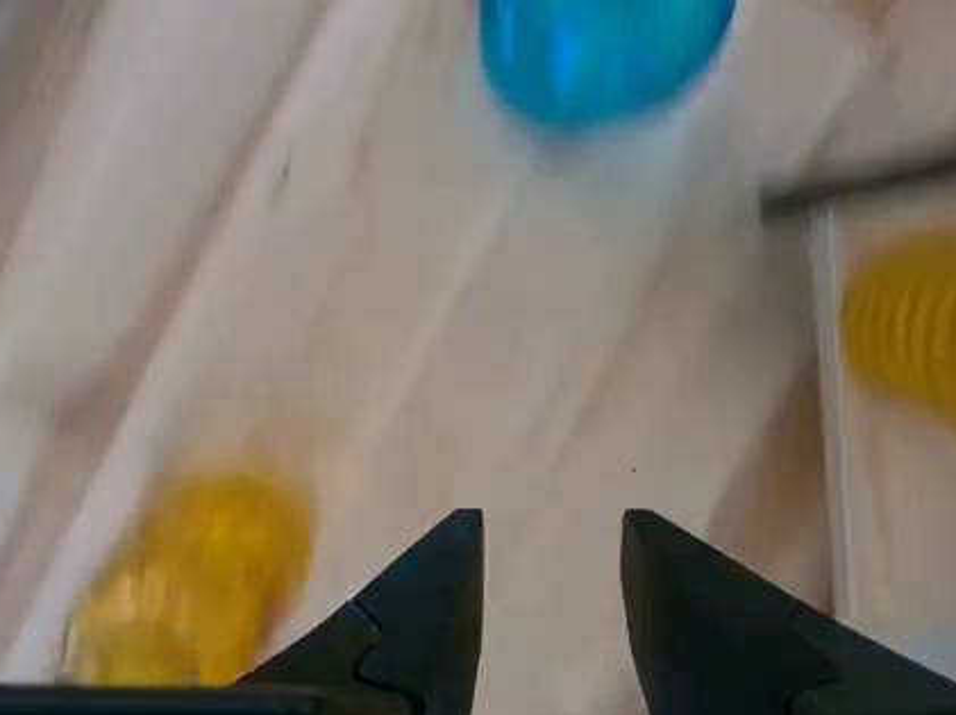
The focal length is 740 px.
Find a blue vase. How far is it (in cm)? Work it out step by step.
Position in the image: (593, 60)
Edge pixels: (484, 66), (707, 66)
Size in the image = 707 - 484 = 223 px
Real size ≈ 6.0 cm
Depth = focal length * real size / size in the image = 740 * 6.0 / 223 = 19.9 cm
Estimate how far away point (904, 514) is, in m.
0.269
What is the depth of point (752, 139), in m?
0.280
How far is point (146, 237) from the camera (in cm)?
26.2
